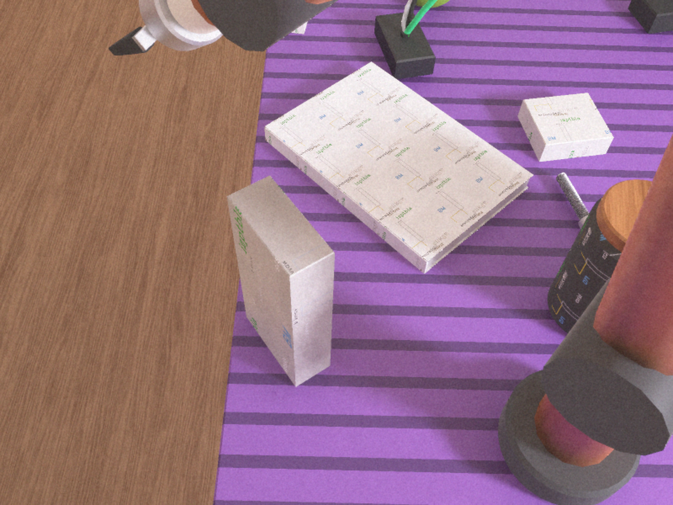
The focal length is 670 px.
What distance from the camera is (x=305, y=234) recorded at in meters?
0.471

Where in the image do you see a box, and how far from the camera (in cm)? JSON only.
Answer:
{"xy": [564, 127], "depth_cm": 75.4}

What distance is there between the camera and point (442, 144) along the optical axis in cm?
74.3

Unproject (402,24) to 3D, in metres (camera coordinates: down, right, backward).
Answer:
(-0.281, 0.082, -0.831)

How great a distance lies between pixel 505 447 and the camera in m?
0.551

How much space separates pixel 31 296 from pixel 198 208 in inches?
16.11

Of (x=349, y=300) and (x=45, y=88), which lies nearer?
(x=349, y=300)

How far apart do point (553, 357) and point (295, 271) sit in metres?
0.177

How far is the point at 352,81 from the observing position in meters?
0.799

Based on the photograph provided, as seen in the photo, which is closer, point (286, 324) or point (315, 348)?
point (286, 324)

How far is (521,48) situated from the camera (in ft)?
2.877

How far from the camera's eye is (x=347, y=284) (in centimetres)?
65.9

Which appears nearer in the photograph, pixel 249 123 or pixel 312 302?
pixel 312 302

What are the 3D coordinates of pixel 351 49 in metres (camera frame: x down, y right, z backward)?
(-0.261, 0.019, -0.867)

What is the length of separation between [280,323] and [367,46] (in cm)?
47.4

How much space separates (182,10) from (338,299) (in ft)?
0.962

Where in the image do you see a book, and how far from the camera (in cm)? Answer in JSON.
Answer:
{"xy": [398, 163], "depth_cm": 72.5}

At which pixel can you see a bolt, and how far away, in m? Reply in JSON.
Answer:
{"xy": [573, 198], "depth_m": 0.713}

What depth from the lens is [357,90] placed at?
0.790 meters

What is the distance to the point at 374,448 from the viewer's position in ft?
1.855
